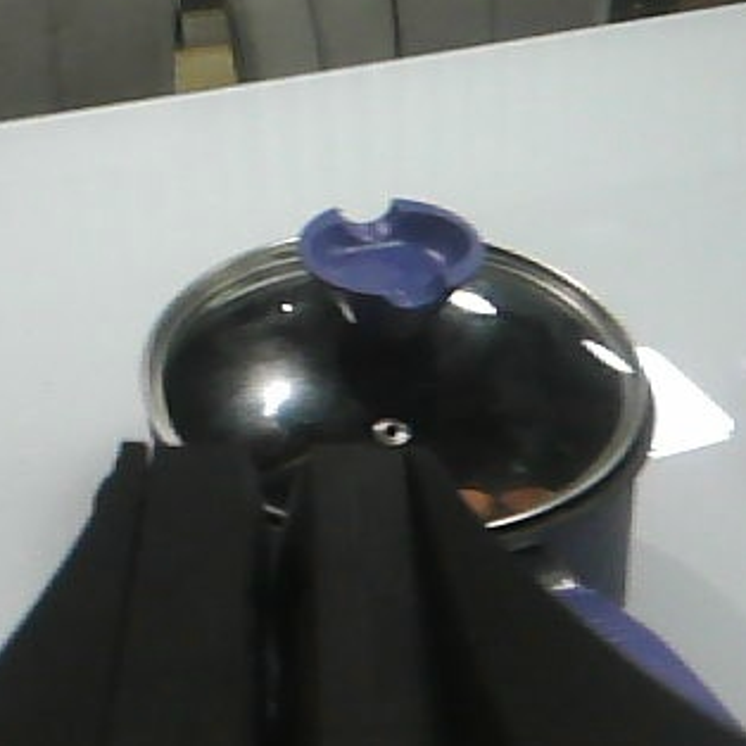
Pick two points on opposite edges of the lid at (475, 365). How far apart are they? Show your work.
Physical span ≈ 17.2 cm
Edges: (167, 310), (648, 397)
Span in pixels = √((648 - 167)² + (397 - 310)²) = 489 px
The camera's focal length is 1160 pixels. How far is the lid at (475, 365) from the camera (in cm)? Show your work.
Distance = focal length × physical span / span in pixels = 1160 × 17.2 / 489 = 40.8 cm
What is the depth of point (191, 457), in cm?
11.1
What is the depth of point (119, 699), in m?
0.08
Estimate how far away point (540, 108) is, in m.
0.86
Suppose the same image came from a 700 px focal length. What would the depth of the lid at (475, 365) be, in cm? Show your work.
Distance = focal length × physical span / span in pixels = 700 × 17.2 / 489 = 24.6 cm
